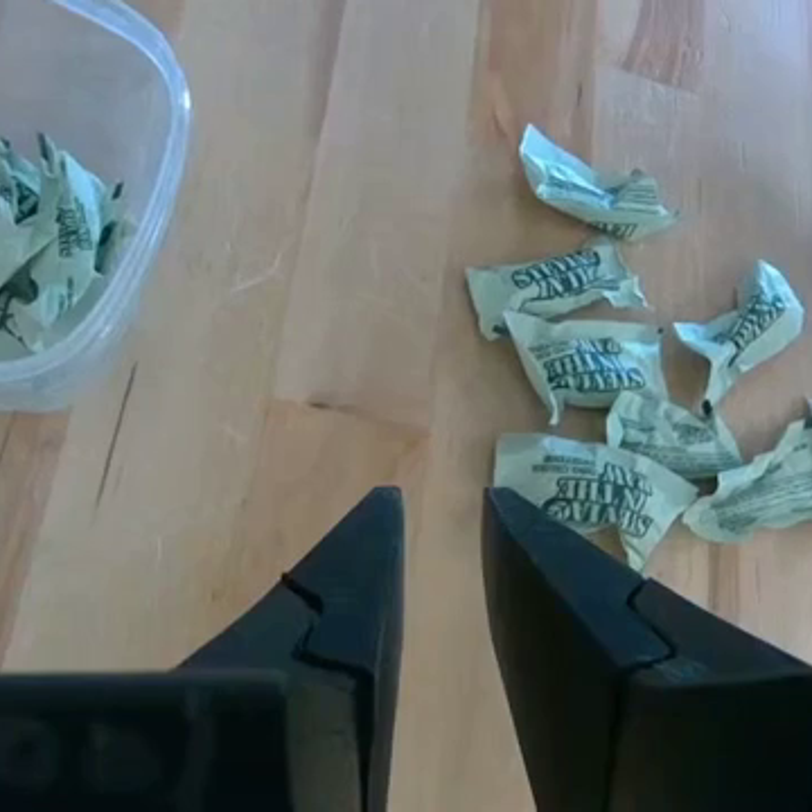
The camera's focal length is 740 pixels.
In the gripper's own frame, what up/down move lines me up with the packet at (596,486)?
The gripper should go 3.1 cm down.
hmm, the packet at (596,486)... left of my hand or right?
Hmm, right.
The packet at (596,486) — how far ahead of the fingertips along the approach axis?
Estimated 7.6 cm.
